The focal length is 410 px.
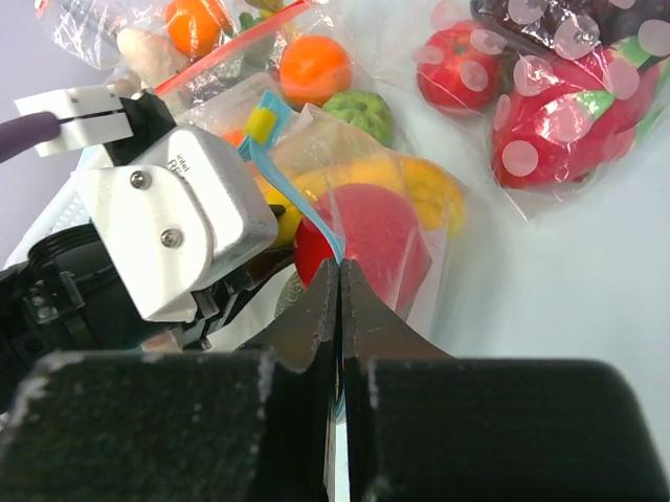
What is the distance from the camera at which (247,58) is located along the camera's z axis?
0.41 meters

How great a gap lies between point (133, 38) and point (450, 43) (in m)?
0.31

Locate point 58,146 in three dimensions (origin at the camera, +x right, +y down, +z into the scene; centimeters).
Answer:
(-8.8, -2.8, 12.4)

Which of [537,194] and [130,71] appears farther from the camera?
[130,71]

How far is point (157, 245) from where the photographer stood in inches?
5.05

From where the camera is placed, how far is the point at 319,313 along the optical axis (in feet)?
0.34

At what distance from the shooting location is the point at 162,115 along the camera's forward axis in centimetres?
14.7

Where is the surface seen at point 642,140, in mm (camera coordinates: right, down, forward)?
(226, -76, 319)

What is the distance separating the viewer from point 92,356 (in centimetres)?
3.7

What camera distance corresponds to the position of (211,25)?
40.3 cm

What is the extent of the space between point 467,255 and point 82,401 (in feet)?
1.18

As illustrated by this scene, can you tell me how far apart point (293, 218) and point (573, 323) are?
240 millimetres

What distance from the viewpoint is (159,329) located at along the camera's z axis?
0.568 feet

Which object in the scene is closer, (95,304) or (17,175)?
(95,304)

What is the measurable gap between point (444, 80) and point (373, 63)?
0.401 feet

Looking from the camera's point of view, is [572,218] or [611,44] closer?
[611,44]

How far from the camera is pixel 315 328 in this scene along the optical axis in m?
0.10

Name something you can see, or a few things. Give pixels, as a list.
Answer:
- blue strip (313,214)
